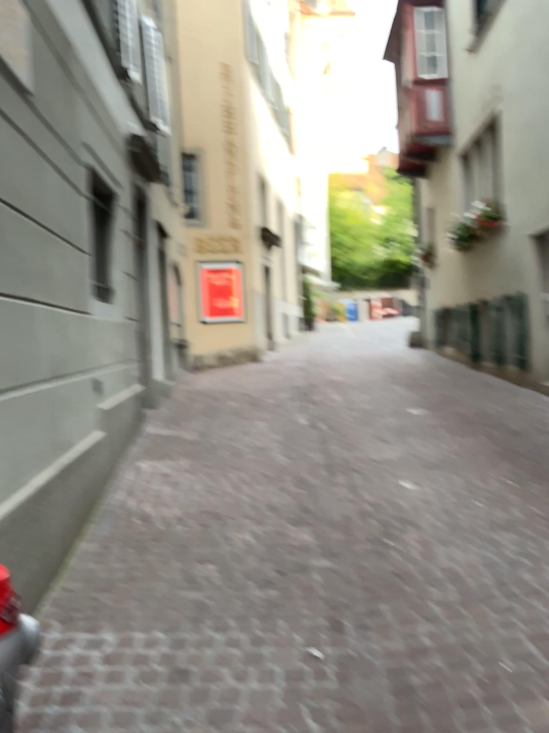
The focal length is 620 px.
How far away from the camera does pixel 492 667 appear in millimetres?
2262

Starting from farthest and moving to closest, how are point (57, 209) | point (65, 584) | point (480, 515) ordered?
1. point (480, 515)
2. point (57, 209)
3. point (65, 584)

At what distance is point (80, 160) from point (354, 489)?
2934mm

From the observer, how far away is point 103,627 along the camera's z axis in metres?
2.62

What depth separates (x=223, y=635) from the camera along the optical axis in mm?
2549

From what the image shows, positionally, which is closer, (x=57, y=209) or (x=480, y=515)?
(x=57, y=209)

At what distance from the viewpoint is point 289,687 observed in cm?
221

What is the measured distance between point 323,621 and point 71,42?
12.6ft

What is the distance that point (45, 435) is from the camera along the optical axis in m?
3.05

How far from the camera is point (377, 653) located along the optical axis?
2.42 meters

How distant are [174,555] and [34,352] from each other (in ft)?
4.32

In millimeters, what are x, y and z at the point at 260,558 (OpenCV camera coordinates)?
(-83, 1040, 3312)

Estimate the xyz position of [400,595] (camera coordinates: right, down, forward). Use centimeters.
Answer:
(58, 107, 286)

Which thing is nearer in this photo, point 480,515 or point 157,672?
point 157,672

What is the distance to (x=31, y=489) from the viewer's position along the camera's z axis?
2738 millimetres

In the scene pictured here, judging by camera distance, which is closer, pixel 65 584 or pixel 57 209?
pixel 65 584

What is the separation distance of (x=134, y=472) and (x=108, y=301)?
4.50ft

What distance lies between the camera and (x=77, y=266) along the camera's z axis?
393 cm

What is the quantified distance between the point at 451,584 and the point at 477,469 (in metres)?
1.84

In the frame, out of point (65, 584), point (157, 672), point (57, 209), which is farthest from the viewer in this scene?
point (57, 209)

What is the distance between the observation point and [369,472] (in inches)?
188

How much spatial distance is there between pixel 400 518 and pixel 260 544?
3.00 ft

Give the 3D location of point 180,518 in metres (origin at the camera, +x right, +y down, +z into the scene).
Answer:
(-0.61, 0.98, 3.92)
